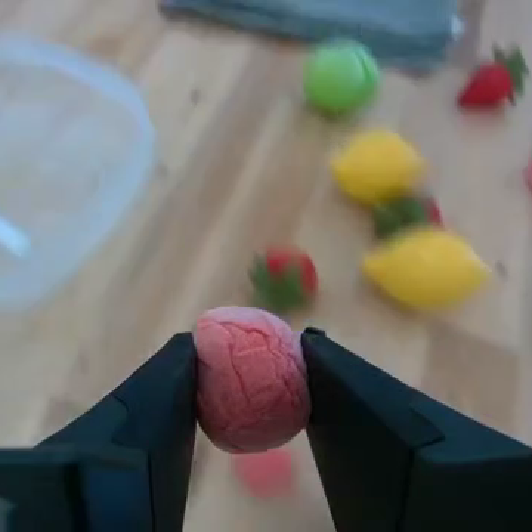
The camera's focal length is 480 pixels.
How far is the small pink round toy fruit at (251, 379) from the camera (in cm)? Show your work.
True size ≈ 2.8 cm
Edge pixels: (247, 307), (256, 450)
Size in pixels = √((256 - 247)² + (450 - 307)²) = 143 px
Distance from the camera = focal length · true size / size in pixels = 480 · 2.8 / 143 = 9.4 cm
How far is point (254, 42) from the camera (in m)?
0.388
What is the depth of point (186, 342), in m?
0.100
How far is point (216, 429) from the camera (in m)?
0.091
